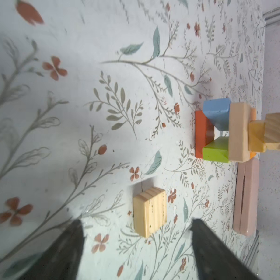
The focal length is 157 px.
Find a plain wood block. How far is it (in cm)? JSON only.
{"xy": [149, 210], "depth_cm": 13.3}
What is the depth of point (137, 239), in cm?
14.6
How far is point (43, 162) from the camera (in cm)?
9.0
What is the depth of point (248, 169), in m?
0.348
